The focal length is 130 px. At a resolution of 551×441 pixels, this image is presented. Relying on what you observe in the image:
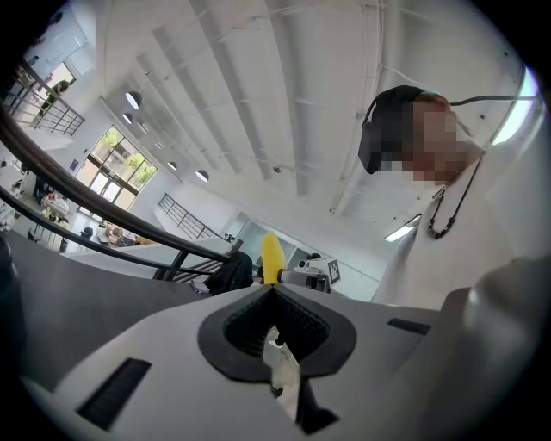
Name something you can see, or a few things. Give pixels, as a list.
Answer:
- corn cob [271, 257]

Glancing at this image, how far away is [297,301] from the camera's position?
0.085m

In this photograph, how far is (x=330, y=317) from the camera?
63 mm

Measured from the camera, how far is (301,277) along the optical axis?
27.9 centimetres
